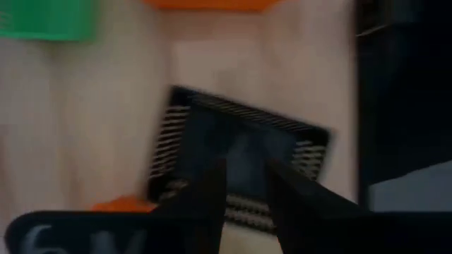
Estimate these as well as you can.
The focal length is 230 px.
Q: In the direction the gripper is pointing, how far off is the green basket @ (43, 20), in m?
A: Close to 0.166 meters.
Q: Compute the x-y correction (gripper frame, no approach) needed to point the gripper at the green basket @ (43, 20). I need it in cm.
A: Shift 20.5 centimeters to the left and 8.3 centimeters up.
